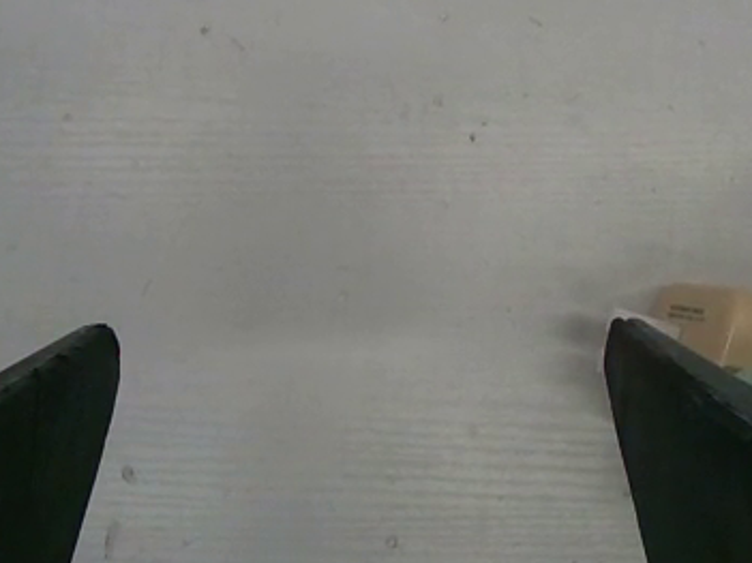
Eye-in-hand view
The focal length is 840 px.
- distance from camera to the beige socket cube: 0.249 meters.
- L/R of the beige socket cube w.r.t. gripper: Right.
